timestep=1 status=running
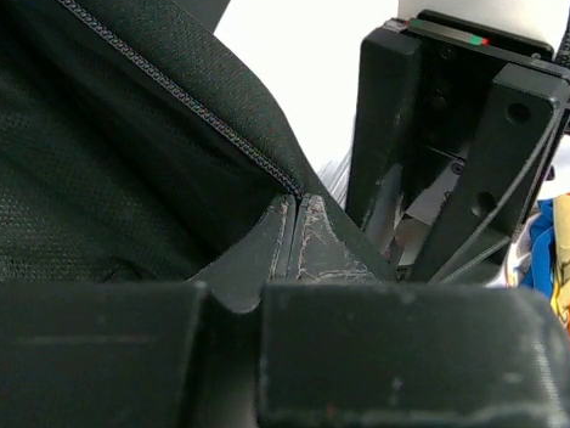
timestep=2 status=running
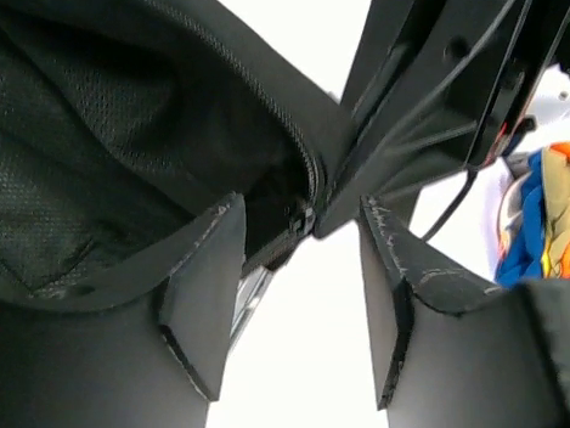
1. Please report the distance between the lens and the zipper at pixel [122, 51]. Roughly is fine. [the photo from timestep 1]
Approximately 14 centimeters.
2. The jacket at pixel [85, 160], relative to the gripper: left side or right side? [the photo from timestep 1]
Left.
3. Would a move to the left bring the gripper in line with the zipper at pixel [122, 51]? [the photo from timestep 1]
Yes.
